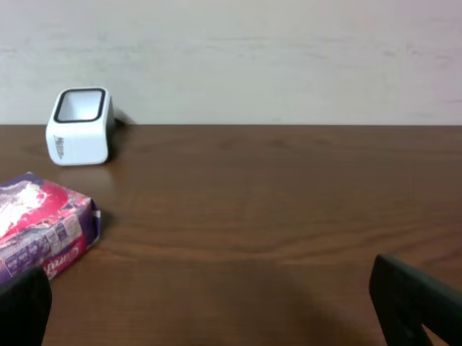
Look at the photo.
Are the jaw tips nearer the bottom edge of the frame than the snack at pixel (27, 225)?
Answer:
yes
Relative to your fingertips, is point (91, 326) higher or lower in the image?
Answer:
lower
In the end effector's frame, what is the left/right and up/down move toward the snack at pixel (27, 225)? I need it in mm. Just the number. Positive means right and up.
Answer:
[-158, -89]
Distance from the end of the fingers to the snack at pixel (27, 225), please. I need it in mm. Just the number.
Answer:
245
